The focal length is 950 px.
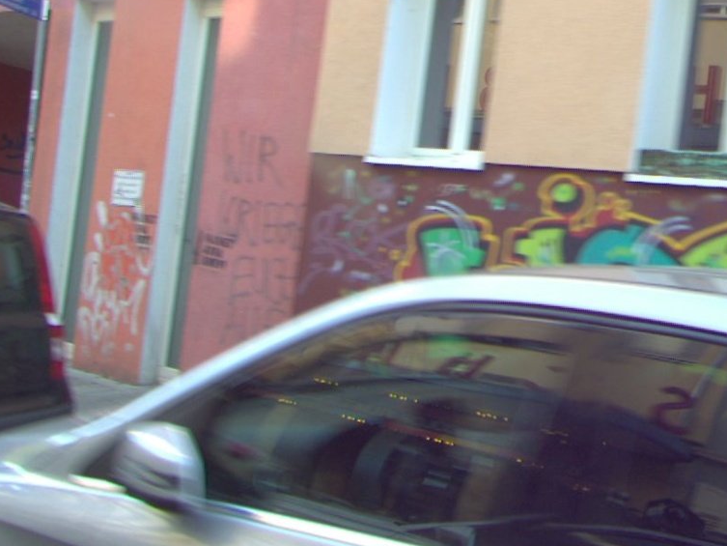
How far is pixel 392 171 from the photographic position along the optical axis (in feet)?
21.7

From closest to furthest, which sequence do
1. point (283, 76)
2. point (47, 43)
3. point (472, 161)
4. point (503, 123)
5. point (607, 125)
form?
point (607, 125)
point (503, 123)
point (472, 161)
point (283, 76)
point (47, 43)

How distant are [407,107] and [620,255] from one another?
7.30 feet

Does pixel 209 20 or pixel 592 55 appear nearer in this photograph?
pixel 592 55

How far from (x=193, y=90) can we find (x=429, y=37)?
8.11 feet

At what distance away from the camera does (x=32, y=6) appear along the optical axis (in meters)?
9.32

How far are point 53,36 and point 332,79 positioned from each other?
3701 mm

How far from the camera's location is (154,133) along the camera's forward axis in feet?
28.2

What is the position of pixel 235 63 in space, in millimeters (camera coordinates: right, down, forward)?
(-979, -1611, 7991)

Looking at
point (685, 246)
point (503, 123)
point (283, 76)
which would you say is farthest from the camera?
point (283, 76)

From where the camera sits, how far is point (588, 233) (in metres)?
5.56

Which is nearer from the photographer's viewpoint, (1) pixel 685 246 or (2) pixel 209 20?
(1) pixel 685 246

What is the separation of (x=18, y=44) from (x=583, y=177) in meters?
8.35

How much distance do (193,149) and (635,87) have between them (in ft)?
14.2

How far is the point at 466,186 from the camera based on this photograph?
6.22 metres

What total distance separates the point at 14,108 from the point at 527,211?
9.91 m

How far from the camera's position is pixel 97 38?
957 cm

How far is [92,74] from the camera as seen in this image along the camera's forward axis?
376 inches

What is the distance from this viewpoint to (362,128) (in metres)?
6.82

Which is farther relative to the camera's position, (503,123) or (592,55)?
(503,123)

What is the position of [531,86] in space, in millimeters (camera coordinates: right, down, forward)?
(1061, -1136, 5942)

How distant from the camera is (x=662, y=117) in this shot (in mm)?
5609

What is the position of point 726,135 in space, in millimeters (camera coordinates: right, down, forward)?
(2145, -791, 5384)
